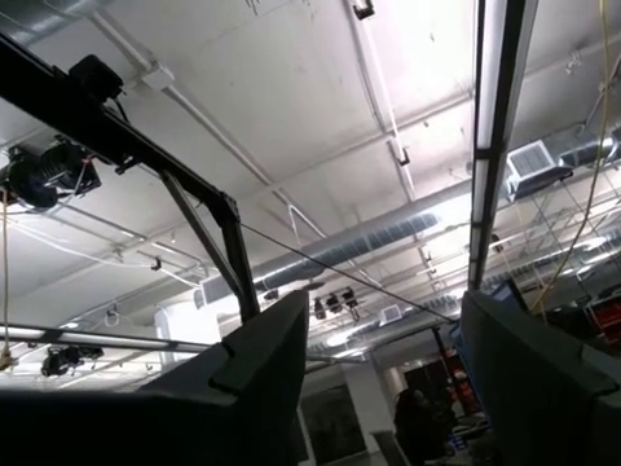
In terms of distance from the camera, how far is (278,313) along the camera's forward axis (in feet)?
0.29

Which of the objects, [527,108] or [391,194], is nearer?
[527,108]

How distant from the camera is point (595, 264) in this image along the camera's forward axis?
542.8 centimetres

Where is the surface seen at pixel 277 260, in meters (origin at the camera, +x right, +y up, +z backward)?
(-0.291, -0.254, -3.871)

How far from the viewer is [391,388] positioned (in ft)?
16.19

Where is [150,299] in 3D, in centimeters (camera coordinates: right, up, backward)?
(-157.4, -66.2, -430.7)

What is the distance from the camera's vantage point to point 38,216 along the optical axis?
116.72 inches

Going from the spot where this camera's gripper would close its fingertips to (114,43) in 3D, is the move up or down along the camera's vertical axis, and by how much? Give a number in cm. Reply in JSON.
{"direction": "up", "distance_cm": 92.0}

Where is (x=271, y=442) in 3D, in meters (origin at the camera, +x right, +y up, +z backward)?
(-0.007, -0.037, -0.076)

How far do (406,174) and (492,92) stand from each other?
185.5cm

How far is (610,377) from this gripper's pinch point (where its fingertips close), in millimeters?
55

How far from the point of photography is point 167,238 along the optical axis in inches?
140.11

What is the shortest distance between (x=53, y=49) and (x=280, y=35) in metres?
1.06

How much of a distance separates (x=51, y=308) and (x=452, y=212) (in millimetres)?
3746

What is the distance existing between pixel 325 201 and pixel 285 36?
167.7 cm

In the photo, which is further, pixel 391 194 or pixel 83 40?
pixel 391 194

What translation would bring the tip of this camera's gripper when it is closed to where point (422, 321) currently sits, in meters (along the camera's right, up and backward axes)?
(1.432, -1.127, -5.225)

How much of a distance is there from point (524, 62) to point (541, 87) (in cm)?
179.4

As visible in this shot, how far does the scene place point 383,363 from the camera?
16.873 ft

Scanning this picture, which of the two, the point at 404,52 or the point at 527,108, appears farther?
the point at 527,108

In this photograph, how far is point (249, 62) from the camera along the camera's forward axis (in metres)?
2.33

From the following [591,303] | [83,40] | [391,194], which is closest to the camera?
[83,40]

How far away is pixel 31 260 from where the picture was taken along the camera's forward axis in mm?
3347

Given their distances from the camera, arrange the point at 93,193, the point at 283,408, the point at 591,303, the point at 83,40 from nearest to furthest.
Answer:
the point at 283,408 < the point at 83,40 < the point at 93,193 < the point at 591,303

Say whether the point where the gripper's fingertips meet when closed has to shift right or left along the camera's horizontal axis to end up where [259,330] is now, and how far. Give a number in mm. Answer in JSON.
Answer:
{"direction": "left", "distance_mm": 29}

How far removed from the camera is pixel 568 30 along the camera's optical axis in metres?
2.64

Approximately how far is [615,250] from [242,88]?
5306mm
